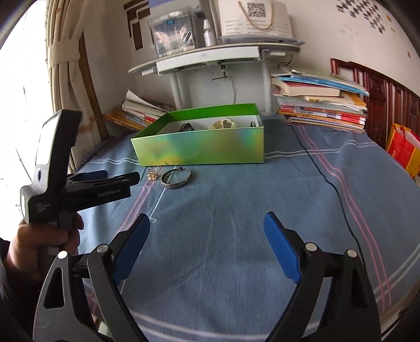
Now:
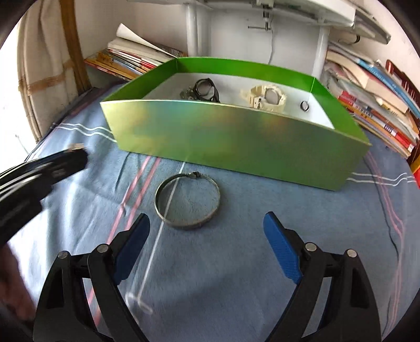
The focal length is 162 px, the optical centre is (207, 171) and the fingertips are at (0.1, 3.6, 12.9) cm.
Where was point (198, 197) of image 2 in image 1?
[181, 176]
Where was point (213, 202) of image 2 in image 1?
[187, 176]
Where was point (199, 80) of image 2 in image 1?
[183, 125]
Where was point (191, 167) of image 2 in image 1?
[179, 167]
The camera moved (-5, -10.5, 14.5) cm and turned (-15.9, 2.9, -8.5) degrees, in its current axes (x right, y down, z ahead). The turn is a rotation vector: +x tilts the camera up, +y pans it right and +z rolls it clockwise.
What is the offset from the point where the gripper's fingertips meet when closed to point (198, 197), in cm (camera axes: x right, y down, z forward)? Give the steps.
Same point in image 1: (181, 176)
Lens distortion: small
With the camera's turn undone = (181, 176) rotated by (15.9, -2.9, 8.5) degrees = (174, 125)
Disparity in y = 125 - 197 = -72 px
Pixels from centre = 125 - 171 = -46 px
Depth = (focal length * move down - pixels from centre * move ahead) / disparity = (162 * (-10.5) - (-46) * 14.5) / (-72) = (-1701 - (-667)) / (-72) = -1034 / (-72) = 14.4 cm
Right of the camera = (x - centre x) * depth / focal length = (198 - 207) * 14.4 / 162 = -0.8 cm
Down from the camera = (y - centre y) * depth / focal length = (197 - 171) * 14.4 / 162 = 2.3 cm
From the fingertips = (right, down, depth) - fingertips = (-0.8, 2.3, 14.4) - (0.1, 3.6, 12.9) = (-0.9, -1.3, 1.5) cm
If I closed now, would that point be between the fingertips? no
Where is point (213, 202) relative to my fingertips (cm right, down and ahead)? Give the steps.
Same point in image 1: (187, 176)
Lens distortion: small
With the camera's turn undone = (187, 176) rotated by (15.9, -2.9, 8.5) degrees = (181, 126)
Disparity in y = 126 - 202 = -76 px
Pixels from centre = 126 - 171 = -45 px
Depth = (focal length * move down - pixels from centre * move ahead) / disparity = (162 * (-10.5) - (-45) * 14.5) / (-76) = (-1701 - (-652.5)) / (-76) = -1048.5 / (-76) = 13.8 cm
Right of the camera = (x - centre x) * depth / focal length = (213 - 207) * 13.8 / 162 = 0.5 cm
Down from the camera = (y - centre y) * depth / focal length = (202 - 171) * 13.8 / 162 = 2.6 cm
From the fingertips = (right, down, depth) - fingertips = (0.5, 2.6, 13.8) - (0.1, 3.6, 12.9) = (0.4, -1.0, 0.9) cm
If I closed now, would that point be between the fingertips? maybe
